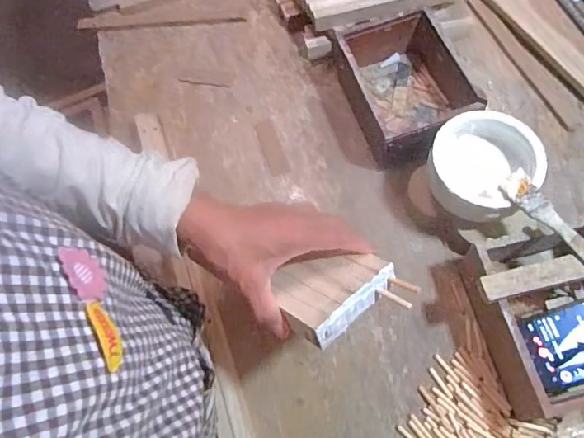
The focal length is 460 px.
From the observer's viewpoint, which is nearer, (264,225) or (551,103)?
(264,225)

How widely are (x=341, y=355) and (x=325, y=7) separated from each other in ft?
1.62

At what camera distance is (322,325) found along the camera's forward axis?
0.38 meters

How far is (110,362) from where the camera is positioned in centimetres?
28.2

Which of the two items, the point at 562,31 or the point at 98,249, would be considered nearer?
the point at 98,249

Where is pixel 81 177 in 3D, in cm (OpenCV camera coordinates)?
(-16.6, -3.3, 38.0)

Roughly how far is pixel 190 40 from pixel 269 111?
0.683 feet

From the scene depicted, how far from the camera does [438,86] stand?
668 millimetres

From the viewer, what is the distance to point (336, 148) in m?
0.67

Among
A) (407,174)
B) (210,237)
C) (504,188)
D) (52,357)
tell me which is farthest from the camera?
(407,174)

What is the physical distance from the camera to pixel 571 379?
440 mm

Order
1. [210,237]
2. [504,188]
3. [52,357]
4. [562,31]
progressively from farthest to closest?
[562,31]
[504,188]
[210,237]
[52,357]

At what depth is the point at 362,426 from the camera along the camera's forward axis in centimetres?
51.7

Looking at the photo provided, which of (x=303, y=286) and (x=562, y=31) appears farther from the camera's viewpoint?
(x=562, y=31)

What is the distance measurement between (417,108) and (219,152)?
0.980 ft

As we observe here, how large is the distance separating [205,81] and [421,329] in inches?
19.76

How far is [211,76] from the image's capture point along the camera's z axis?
75.2 cm

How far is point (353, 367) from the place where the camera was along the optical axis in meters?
0.54

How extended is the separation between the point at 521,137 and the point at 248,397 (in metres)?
0.44

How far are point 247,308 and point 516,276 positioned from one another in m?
0.31

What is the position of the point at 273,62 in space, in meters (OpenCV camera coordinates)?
(-0.028, -0.252, 0.750)

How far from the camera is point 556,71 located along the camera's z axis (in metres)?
0.67

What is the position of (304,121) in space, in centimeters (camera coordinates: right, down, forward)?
(2.0, -14.6, 69.6)
